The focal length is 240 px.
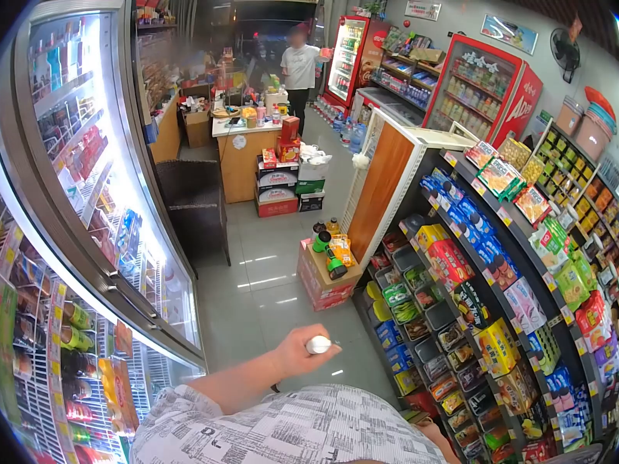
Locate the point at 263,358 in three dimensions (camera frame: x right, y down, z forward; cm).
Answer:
(-9.6, 25.4, 42.3)

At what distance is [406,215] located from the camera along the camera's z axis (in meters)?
1.189

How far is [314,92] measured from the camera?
188.66 inches

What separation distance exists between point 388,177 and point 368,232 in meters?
0.379

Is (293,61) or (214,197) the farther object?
(293,61)

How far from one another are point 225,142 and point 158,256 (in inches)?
44.81

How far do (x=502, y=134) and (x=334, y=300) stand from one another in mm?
2198

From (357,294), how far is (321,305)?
317 mm

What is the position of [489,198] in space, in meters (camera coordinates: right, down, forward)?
(0.688, -0.131, 0.715)

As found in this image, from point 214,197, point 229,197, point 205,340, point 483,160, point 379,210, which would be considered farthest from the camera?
point 229,197

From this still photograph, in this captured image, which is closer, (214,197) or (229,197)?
(214,197)

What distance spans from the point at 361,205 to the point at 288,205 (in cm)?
127.9

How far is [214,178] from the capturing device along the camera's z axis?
1810 mm

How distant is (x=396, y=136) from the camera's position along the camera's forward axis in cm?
93.8

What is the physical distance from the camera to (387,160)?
3.404 feet

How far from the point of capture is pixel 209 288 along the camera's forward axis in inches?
71.98

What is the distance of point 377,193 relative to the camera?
1181 millimetres

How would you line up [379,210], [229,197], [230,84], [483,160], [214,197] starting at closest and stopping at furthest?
[483,160], [379,210], [214,197], [229,197], [230,84]

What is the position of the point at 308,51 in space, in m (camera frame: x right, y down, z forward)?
(-0.047, -2.241, 2.334)

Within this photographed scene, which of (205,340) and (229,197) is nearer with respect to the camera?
(205,340)

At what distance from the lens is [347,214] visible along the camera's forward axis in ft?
5.195

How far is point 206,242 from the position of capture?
1.912 metres

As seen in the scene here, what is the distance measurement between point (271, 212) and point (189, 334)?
161.1 centimetres
